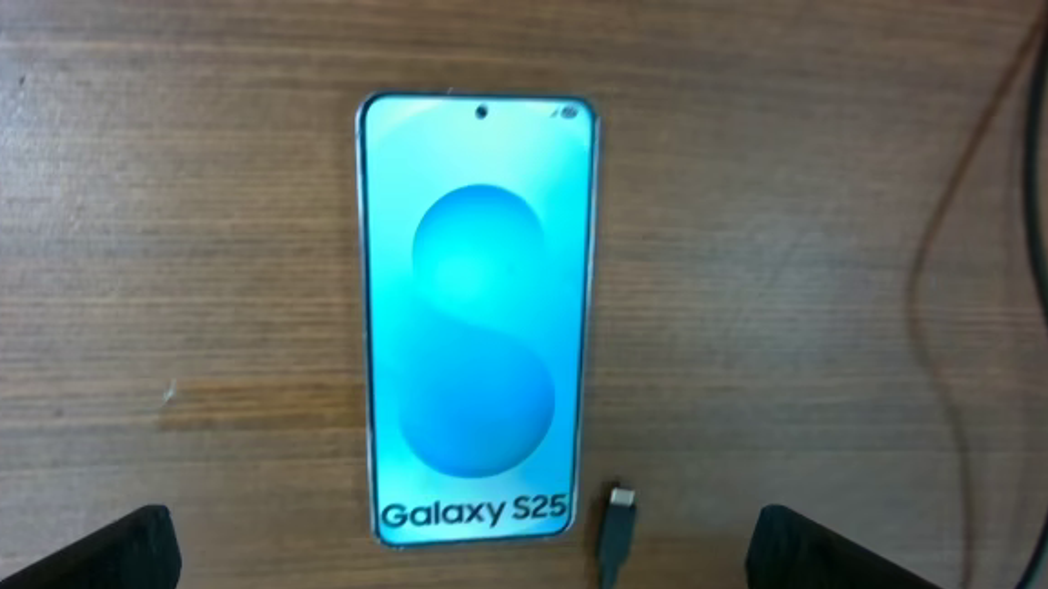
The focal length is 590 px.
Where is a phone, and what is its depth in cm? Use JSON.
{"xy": [477, 162], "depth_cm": 17.2}
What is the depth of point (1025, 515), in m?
0.253
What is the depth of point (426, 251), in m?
0.176
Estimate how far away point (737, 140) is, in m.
0.192
